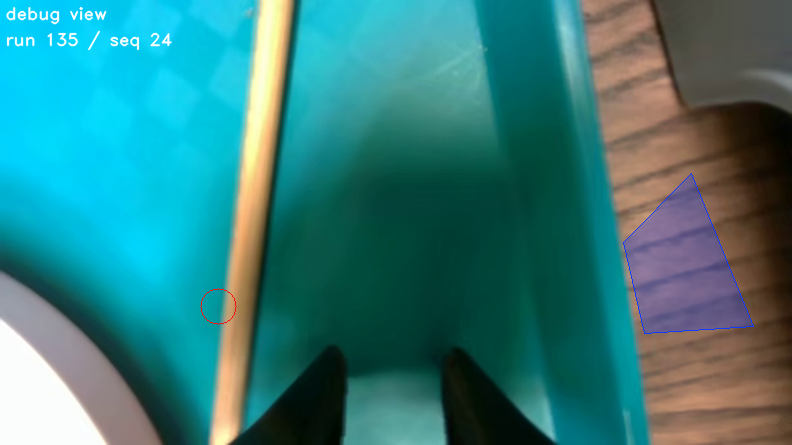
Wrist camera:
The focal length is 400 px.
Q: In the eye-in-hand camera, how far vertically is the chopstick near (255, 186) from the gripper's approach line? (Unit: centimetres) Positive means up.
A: 3.9
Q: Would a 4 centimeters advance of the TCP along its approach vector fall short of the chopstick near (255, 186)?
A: no
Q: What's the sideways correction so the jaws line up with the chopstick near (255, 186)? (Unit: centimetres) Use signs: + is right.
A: -3.2
